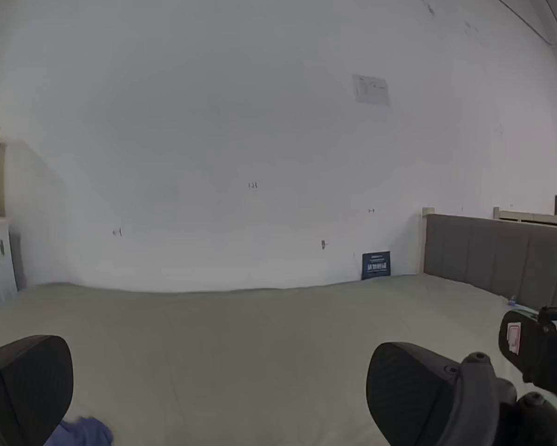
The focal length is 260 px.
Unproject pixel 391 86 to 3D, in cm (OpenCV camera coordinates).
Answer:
(67.4, -74.8, 130.2)

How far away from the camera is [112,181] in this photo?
103.5 cm

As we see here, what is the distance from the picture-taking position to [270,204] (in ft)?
3.945

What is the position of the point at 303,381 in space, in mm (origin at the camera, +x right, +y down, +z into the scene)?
(70, 347, 519)

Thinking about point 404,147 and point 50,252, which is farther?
point 404,147

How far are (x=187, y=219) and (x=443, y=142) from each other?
1.529m

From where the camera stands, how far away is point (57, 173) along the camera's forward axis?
963 mm

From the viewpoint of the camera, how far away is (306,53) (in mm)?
1187

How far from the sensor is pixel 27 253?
942 millimetres

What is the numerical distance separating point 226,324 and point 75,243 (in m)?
0.867

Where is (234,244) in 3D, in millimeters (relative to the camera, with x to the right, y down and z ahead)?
(-195, 99, 1178)

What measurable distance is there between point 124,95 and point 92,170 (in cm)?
40.1

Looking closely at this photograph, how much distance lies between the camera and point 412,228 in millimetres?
1382

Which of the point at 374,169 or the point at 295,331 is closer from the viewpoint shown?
the point at 295,331

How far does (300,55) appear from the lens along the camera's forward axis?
118.2 cm

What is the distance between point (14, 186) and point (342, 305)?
1.695m

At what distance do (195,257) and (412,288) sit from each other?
987 mm

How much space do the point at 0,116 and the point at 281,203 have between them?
5.583 ft

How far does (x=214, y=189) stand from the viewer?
3.751 ft

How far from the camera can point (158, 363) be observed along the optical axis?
53.2cm

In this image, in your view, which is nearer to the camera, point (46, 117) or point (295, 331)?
point (295, 331)
